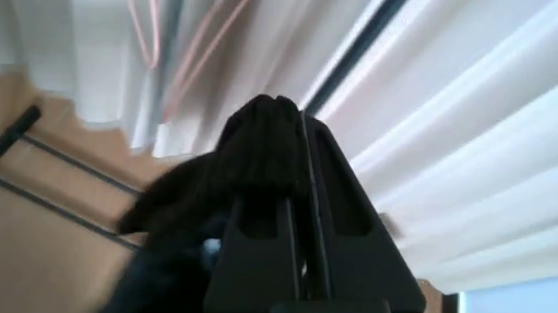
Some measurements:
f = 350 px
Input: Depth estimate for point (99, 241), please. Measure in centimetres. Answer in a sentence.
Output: From where the picture was taken, point (99, 241) is about 112.3 centimetres away.
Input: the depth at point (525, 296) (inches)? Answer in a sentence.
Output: The distance from the camera to point (525, 296) is 47.7 inches.
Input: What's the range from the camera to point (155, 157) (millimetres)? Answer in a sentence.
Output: The camera is separated from point (155, 157) by 1318 millimetres.
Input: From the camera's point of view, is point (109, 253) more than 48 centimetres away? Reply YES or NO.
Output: YES
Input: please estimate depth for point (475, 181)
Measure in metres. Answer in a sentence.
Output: Relative to the camera, point (475, 181) sits at a depth of 0.936 metres.
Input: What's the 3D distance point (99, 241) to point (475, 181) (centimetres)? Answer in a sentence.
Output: Measured point to point, point (99, 241) and point (475, 181) are 111.1 centimetres apart.
